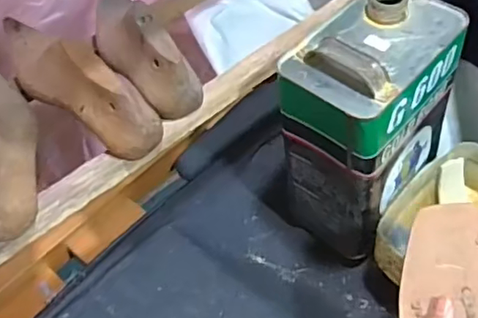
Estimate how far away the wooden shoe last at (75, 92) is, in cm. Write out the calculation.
Edges: (3, 29), (161, 140)
Real size ≈ 18.7 cm
Size in the image = sqrt((161 - 3)^2 + (140 - 29)^2) = 193 px
Focal length ≈ 550 px
Distance = focal length * real size / size in the image = 550 * 18.7 / 193 = 53.3 cm
